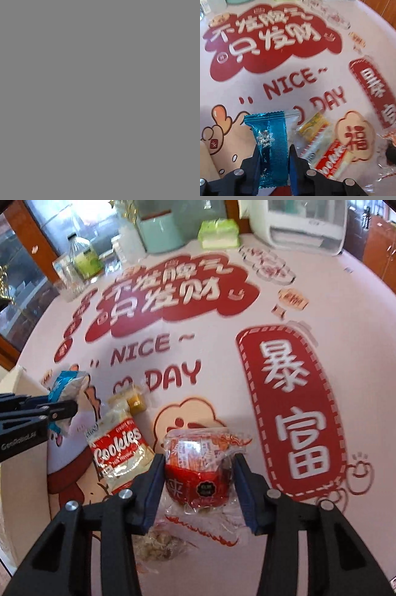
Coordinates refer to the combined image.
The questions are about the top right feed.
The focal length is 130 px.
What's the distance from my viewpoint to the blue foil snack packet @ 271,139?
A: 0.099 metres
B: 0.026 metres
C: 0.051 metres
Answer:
A
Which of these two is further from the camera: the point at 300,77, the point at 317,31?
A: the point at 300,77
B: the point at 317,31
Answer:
B
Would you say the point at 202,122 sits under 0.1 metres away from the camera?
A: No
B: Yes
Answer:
A
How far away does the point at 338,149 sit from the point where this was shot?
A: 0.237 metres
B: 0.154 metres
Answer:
B
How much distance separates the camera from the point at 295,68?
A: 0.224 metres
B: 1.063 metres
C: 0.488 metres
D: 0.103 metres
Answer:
A
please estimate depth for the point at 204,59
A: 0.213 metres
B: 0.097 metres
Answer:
A
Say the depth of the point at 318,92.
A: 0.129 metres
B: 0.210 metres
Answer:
B
